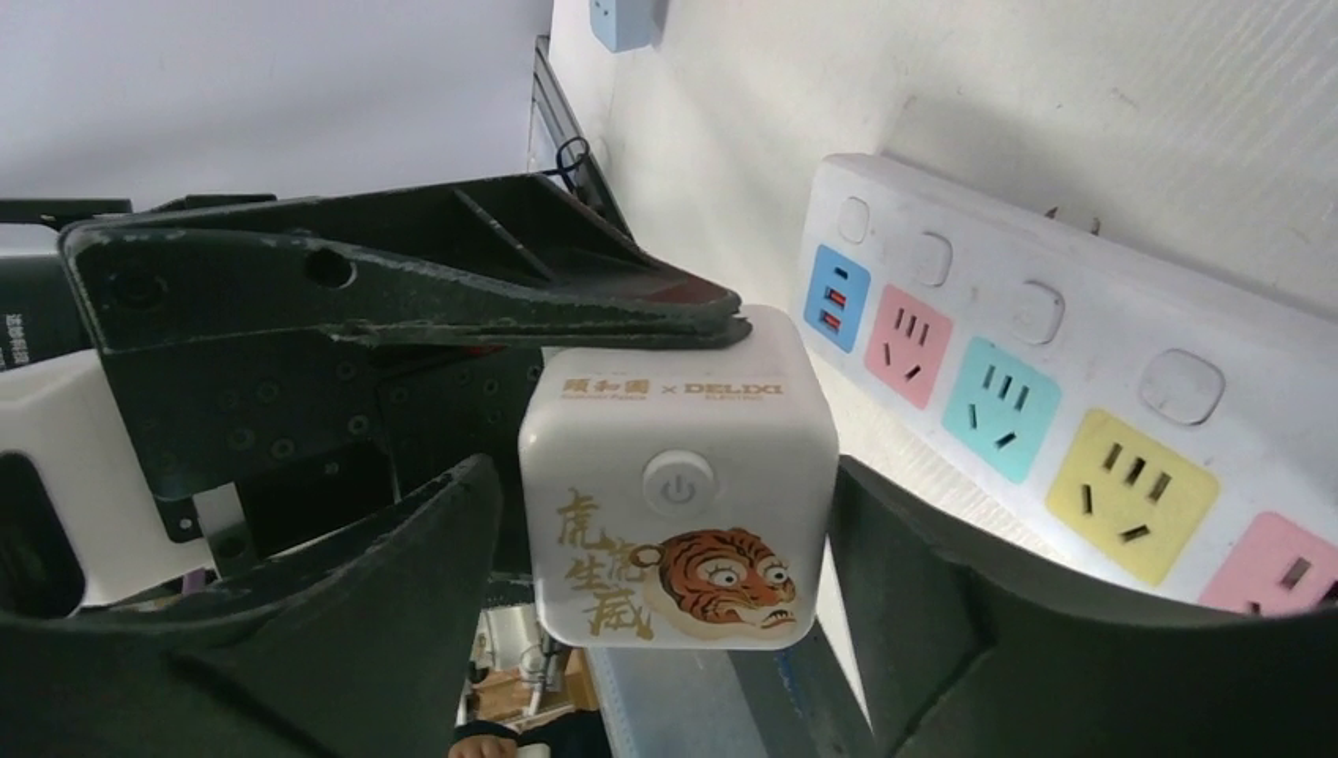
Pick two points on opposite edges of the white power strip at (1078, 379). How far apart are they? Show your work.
Real span ≈ 7.8 cm
Endpoints: (1026, 522), (1126, 248)
Span in pixels = √((1126 - 1026)² + (522 - 248)²) = 292 px
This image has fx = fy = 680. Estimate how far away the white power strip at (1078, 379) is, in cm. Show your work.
Depth = focal length · real span / span in pixels = 680 · 7.8 / 292 = 18.2 cm
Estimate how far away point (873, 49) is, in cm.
26.7
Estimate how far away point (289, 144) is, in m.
0.70
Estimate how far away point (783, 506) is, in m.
0.12
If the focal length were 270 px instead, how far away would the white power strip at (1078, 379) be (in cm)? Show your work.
Depth = focal length · real span / span in pixels = 270 · 7.8 / 292 = 7.2 cm
